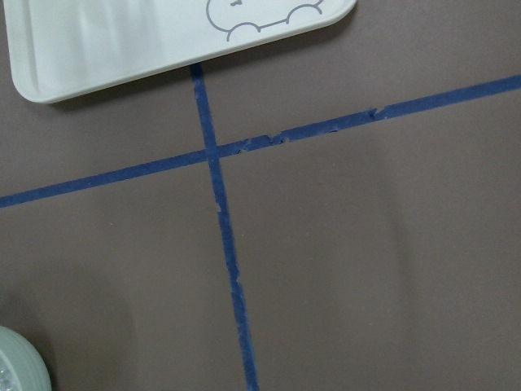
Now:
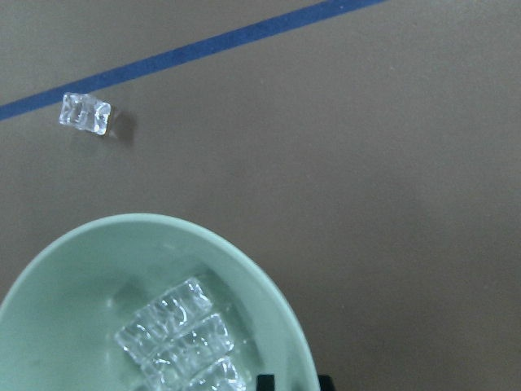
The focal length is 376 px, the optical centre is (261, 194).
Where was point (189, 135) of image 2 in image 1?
[6, 254]
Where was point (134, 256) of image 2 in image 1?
out of view
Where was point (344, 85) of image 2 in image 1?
[86, 232]
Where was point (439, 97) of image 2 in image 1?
[130, 244]
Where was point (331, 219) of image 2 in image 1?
[77, 308]
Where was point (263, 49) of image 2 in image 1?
[46, 205]
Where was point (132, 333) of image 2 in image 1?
out of view
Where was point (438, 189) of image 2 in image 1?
[127, 295]
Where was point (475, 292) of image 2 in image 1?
[139, 349]
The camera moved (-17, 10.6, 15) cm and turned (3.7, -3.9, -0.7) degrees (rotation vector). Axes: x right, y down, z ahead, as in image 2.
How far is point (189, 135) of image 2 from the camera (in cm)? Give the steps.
In image 1: (6, 254)
Lens distortion: small
Without the rotation = (6, 254) rotated by (-3.7, 3.9, 0.7) degrees = (38, 273)
Shift in x = 38 - 189 = -151 px
Pixels from centre = 38 - 261 = -223 px
Depth = (focal length * move right - pixels from centre * move ahead) / shift = (376 * (-17) - (-223) * 15) / (-151) = (-6392 - (-3345)) / (-151) = -3047 / (-151) = 20.2 cm
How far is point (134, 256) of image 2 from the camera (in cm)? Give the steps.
In image 1: out of view, so can't triangulate
Estimated depth ~ 17.7 cm
